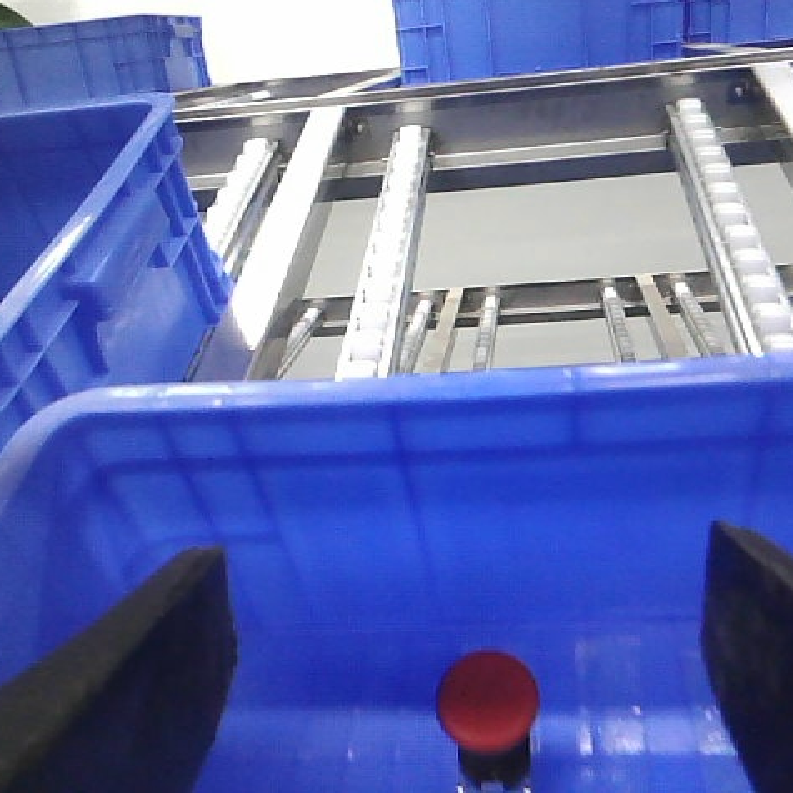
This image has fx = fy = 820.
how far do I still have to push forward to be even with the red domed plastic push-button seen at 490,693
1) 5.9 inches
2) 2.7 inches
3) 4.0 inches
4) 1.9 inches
1
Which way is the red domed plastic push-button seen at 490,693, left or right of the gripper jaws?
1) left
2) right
2
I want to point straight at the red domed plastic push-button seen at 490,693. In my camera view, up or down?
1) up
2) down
2
